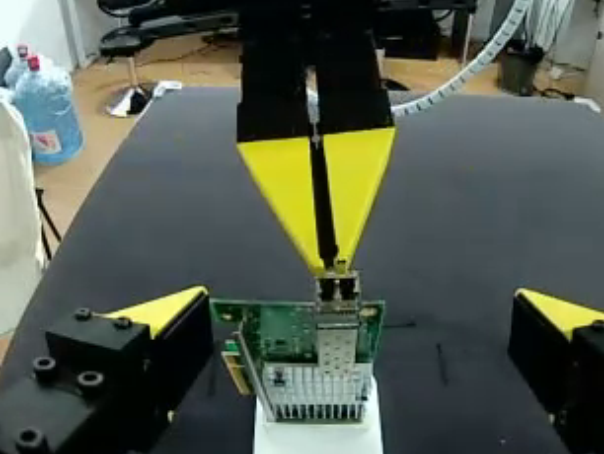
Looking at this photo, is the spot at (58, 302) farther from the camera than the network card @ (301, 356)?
yes

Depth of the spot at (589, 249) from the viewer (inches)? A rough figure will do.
13 in

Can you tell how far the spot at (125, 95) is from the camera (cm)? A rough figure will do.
213 cm

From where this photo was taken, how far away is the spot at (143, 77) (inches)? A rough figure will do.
89 in

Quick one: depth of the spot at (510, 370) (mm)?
272 mm

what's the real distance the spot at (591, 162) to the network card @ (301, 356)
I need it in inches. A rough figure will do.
18 in

